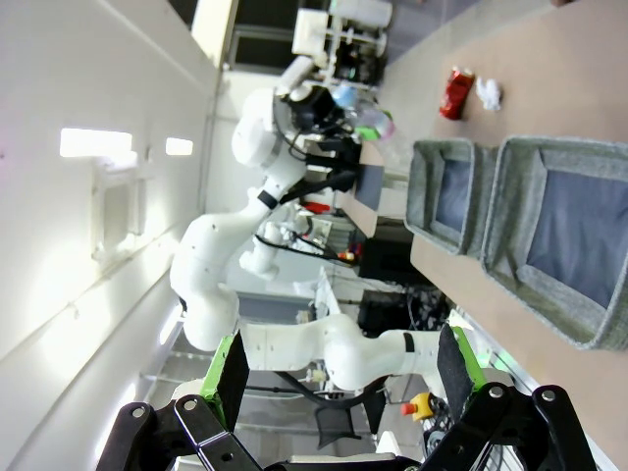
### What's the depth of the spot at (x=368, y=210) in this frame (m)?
around 1.996 metres

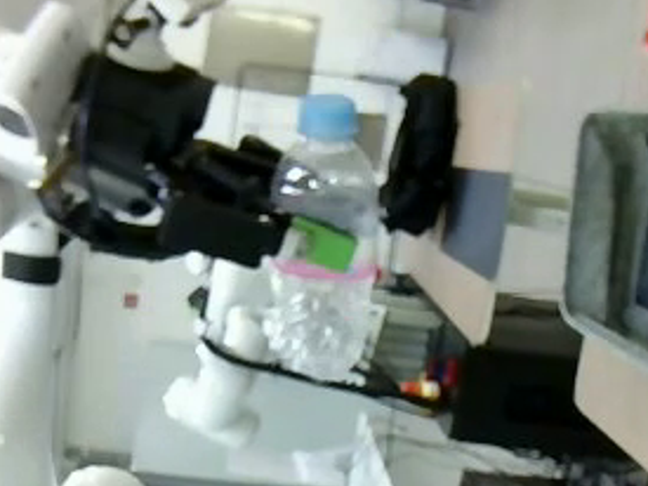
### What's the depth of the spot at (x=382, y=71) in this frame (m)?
around 5.463 metres

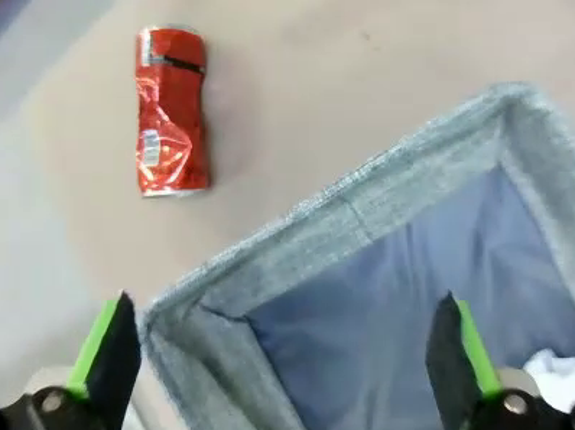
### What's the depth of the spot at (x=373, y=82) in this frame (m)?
around 0.350 metres

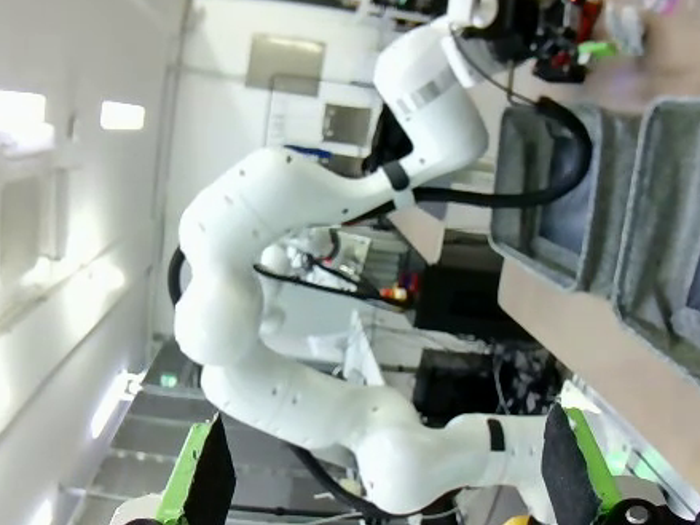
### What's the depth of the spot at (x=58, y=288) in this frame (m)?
around 3.118 metres

